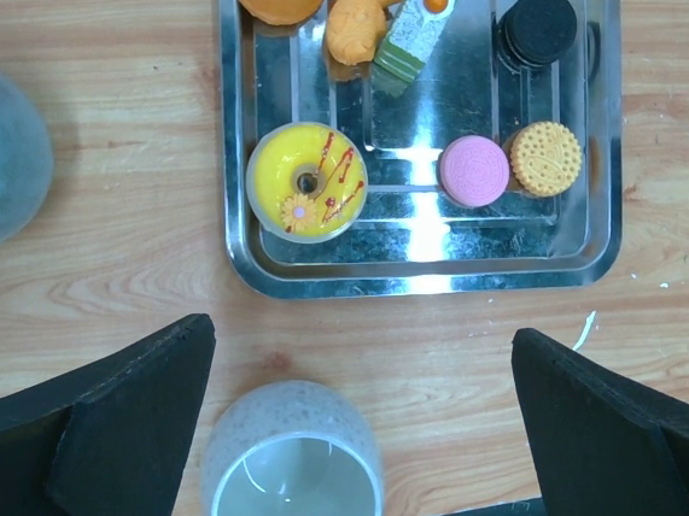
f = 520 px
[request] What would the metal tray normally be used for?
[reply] It is normally used for holding, serving or carrying food and other small items.
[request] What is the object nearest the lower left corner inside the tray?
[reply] A yellow-topped donut, possibly a toy
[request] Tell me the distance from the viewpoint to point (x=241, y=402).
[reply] About 27.5 cm from the camera.
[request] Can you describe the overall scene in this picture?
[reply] A shiny metal tray holding several dessert-like items sits on a surface with a wood-grain look. Pale grey-blue rounded objects are on the surface at the left and bottom, one of them with an open, hollow end. Two dark gripper fingers reach in from the lower corners.
